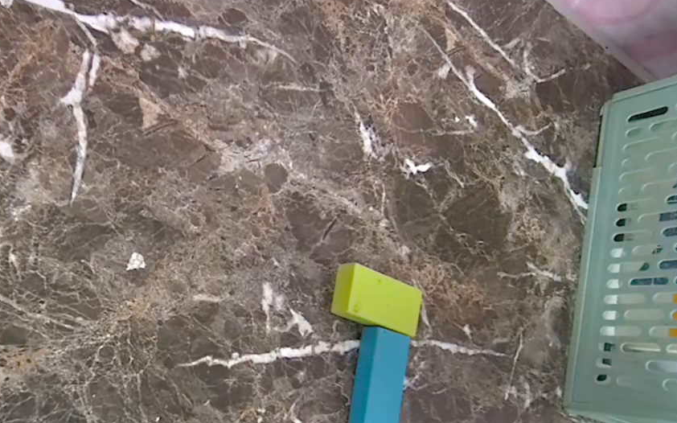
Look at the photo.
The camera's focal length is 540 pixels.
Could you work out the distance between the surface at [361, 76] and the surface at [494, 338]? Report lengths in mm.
211mm

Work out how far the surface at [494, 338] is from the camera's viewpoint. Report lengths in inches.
17.9in

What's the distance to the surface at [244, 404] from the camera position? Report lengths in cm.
29.8cm

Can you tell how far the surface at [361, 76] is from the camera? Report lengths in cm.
39.3cm

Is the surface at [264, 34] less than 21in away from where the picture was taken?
yes

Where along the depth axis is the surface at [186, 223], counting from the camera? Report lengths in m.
0.289m

